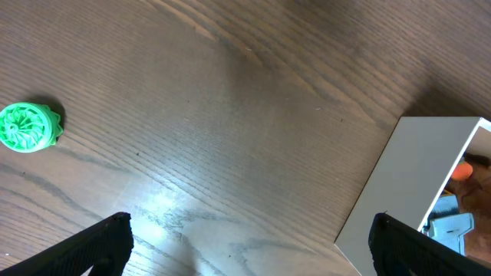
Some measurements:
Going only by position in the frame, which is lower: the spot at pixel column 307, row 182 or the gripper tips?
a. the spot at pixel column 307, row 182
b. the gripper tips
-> b
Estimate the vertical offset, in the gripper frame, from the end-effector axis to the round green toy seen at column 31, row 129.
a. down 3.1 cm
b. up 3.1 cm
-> a
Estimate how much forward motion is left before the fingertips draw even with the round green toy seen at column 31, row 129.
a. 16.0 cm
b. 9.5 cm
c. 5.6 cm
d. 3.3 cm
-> a
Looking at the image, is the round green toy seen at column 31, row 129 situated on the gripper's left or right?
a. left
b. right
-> a
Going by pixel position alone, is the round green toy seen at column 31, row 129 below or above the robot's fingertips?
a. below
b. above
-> b
